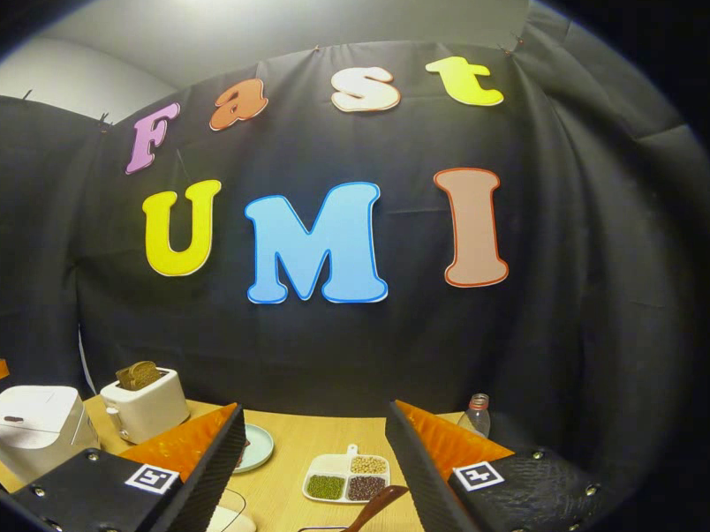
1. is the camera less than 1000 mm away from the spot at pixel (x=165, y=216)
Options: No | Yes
Yes
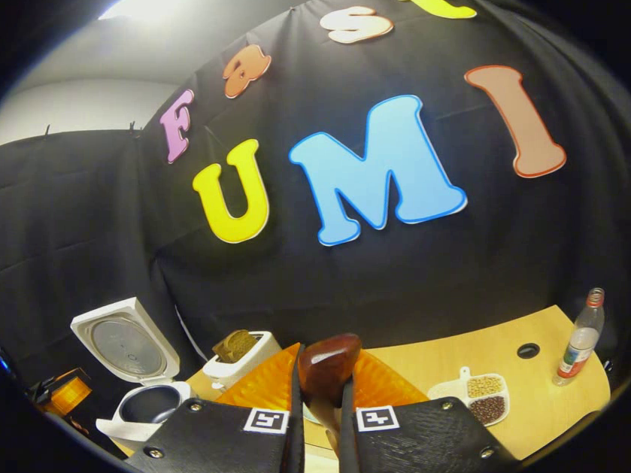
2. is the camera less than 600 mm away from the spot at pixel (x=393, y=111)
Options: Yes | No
Yes
